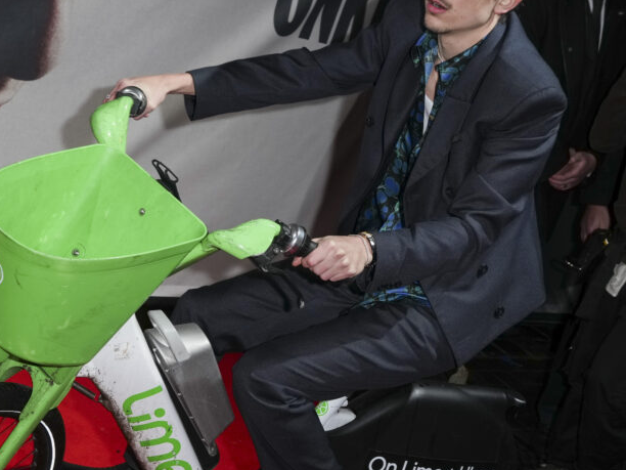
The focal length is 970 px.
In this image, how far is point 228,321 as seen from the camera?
9.33ft

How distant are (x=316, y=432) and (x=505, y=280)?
699 mm

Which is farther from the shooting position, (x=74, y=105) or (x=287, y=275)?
(x=74, y=105)

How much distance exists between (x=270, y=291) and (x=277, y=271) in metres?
0.39

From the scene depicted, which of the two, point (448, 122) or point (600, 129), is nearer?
point (448, 122)

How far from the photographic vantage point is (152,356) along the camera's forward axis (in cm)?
256

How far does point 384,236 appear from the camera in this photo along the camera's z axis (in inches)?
93.4

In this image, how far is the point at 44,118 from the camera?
4.01 metres

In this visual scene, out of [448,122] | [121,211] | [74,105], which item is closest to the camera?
[121,211]

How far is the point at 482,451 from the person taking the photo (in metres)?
3.15

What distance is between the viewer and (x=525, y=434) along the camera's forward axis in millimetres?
4861

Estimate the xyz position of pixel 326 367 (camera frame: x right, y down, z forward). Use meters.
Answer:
(0.04, 0.36, 2.66)

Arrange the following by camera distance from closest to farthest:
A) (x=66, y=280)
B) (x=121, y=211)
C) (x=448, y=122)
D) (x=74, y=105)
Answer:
(x=66, y=280) < (x=121, y=211) < (x=448, y=122) < (x=74, y=105)

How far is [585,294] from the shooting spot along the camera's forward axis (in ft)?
14.1

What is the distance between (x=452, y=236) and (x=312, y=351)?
50 centimetres

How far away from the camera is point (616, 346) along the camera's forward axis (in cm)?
416

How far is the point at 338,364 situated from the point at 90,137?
1967 millimetres

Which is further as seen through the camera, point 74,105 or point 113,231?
point 74,105

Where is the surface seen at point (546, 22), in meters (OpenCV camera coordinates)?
(1.08, -0.99, 4.55)

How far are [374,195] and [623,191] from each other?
1700 millimetres

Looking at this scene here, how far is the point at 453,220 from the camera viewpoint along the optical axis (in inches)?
99.5

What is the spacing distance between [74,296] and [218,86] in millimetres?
967

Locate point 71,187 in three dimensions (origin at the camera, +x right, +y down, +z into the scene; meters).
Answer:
(-0.56, -0.11, 2.21)
